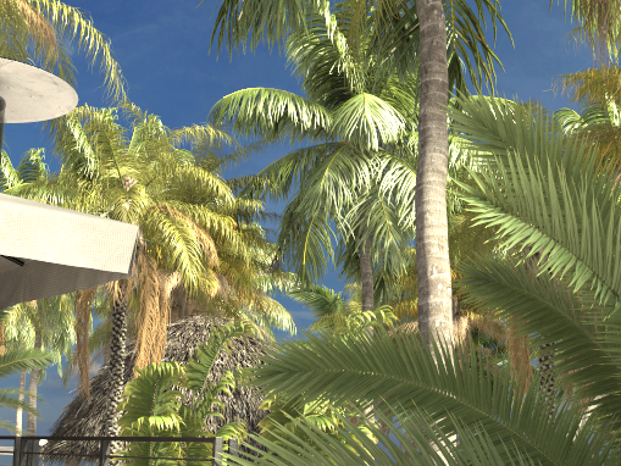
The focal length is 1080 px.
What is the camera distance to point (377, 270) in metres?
31.6

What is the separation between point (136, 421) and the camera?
1302cm

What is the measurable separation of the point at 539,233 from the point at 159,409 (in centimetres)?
1008

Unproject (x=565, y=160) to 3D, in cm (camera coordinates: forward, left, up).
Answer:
(478, -109, 31)

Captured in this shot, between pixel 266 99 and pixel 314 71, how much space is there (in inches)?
66.9

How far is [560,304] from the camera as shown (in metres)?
5.65

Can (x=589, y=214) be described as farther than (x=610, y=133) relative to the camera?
No

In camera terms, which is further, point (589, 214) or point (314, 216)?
point (314, 216)

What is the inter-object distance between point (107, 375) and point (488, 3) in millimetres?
12458

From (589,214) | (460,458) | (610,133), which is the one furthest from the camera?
(610,133)

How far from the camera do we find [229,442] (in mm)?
3626

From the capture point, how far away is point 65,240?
14.0 ft

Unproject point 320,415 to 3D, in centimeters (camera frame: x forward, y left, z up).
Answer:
(1093, -10, -185)

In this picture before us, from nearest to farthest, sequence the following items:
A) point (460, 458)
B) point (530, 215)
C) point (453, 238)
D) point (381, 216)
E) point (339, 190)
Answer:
point (530, 215), point (460, 458), point (453, 238), point (339, 190), point (381, 216)

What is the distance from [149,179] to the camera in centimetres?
2167

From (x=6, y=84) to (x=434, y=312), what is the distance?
332 inches

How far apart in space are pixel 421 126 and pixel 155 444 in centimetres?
487

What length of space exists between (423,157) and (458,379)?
7540 mm

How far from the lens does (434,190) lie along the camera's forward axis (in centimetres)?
1210

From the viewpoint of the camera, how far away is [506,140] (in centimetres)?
487

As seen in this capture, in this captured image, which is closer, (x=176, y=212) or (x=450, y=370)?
(x=450, y=370)

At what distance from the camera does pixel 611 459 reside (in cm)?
516

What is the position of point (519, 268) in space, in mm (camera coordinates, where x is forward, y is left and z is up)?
(5898, -1107, -196)
